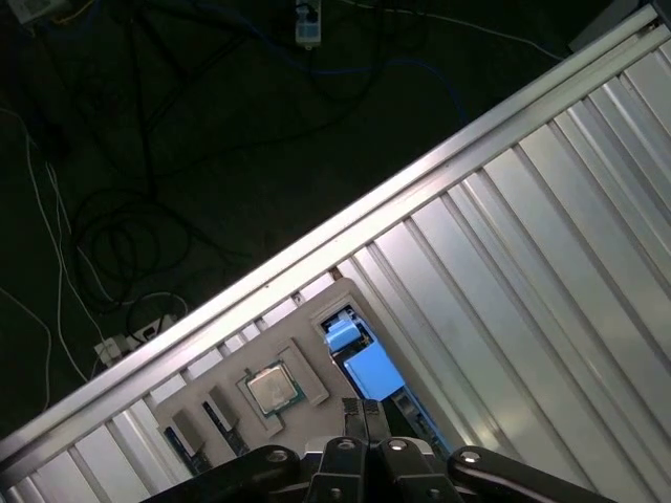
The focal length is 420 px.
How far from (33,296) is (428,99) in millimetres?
1295

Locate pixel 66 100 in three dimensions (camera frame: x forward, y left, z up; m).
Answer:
(1.195, 0.785, 0.458)

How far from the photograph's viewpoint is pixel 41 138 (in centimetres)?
119.2

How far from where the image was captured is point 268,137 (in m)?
1.198

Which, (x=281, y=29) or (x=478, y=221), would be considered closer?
(x=478, y=221)

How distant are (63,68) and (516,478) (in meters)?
1.505

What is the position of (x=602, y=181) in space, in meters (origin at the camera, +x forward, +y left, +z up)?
(0.372, -0.241, 0.068)

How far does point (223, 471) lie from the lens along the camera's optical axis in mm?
100

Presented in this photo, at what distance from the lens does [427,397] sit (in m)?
0.359

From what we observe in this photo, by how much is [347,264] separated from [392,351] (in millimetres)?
85

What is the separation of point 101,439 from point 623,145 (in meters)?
0.536

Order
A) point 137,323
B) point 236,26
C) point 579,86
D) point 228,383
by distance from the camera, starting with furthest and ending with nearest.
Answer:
point 137,323
point 236,26
point 579,86
point 228,383

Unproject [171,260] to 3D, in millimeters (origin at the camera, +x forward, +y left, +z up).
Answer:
(1193, 474, -10)

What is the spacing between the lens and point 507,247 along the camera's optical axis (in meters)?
0.369

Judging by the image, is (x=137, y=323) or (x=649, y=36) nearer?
(x=649, y=36)

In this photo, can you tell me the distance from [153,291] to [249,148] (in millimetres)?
498

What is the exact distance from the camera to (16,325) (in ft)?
3.934

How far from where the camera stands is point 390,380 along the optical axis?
0.207 m

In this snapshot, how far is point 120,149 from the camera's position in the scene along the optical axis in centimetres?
119.5

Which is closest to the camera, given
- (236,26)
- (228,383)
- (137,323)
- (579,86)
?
(228,383)

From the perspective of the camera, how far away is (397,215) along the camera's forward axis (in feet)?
1.211

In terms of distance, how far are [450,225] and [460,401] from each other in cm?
15.5
